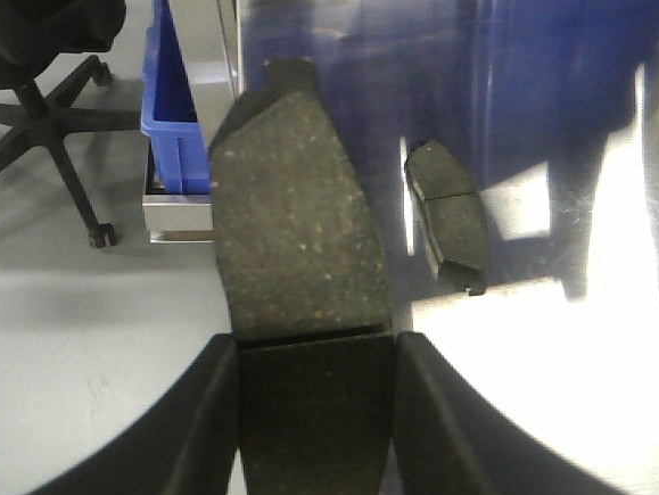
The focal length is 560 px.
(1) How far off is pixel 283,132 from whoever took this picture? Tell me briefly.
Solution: About 11.6 cm.
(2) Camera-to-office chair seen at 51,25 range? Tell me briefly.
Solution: Approximately 90.7 cm.
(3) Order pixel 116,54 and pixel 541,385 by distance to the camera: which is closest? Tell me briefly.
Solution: It's pixel 541,385.
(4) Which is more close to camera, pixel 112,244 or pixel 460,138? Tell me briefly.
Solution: Pixel 460,138.
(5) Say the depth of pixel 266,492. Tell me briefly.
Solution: I'd estimate 13.3 cm.
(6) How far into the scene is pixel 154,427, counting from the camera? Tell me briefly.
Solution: I'd estimate 8.0 cm.
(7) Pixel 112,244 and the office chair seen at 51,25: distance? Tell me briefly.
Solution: About 50.5 cm.
